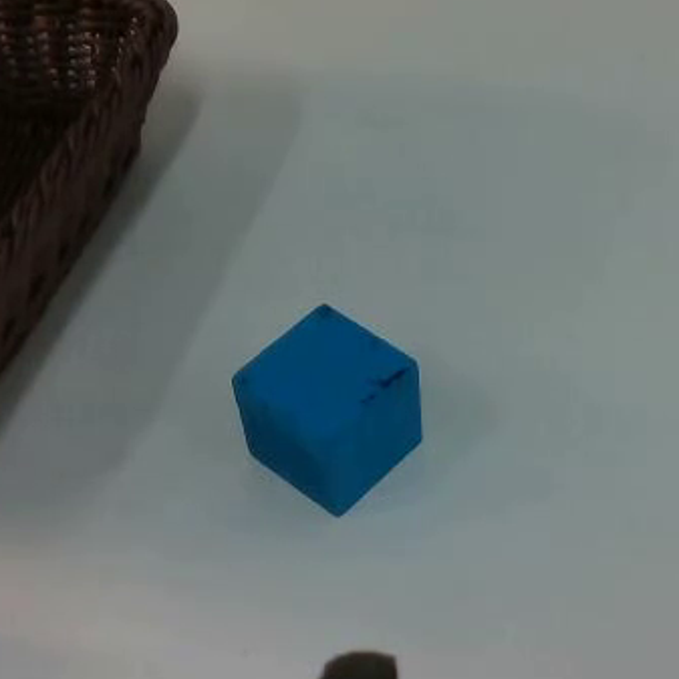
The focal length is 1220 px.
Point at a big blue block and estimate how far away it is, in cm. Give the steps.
Location: (329, 405)
Endpoints: (272, 342), (390, 469)
Size in pixels = sqrt((390 - 272)**2 + (469 - 342)**2) = 173 px
Actual size ~ 6.7 cm
Distance from the camera = focal length * actual size / size in pixels = 1220 * 6.7 / 173 = 47.2 cm
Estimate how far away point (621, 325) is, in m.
0.530
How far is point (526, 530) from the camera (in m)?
0.462
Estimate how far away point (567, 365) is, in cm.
51.6
